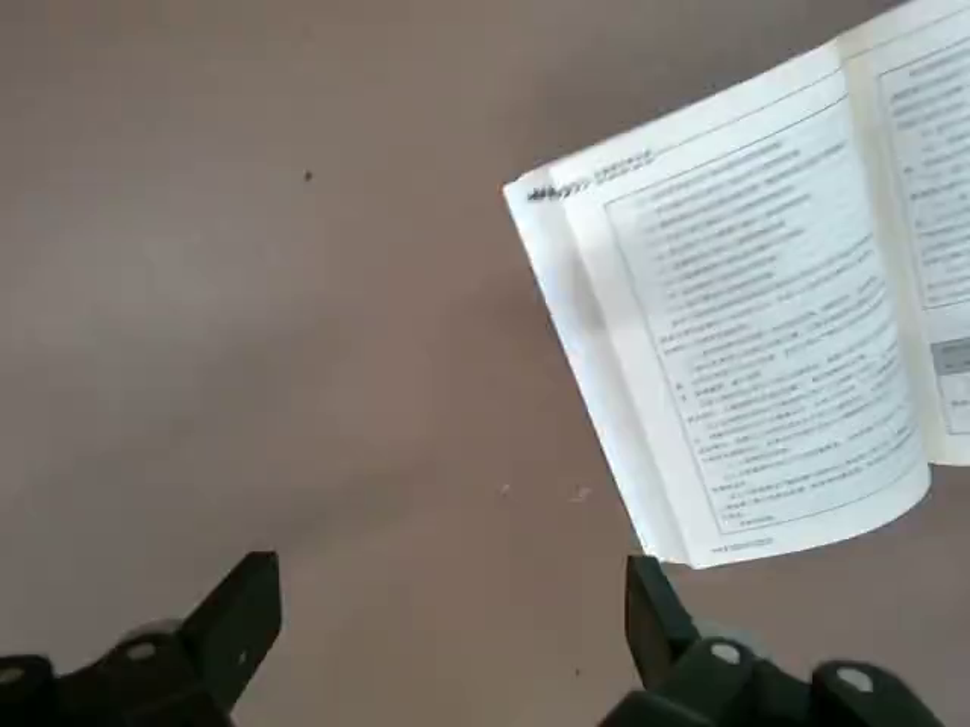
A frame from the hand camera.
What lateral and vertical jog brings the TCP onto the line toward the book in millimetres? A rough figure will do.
125 mm right and 86 mm up
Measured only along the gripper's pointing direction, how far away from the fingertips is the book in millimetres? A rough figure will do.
123 mm
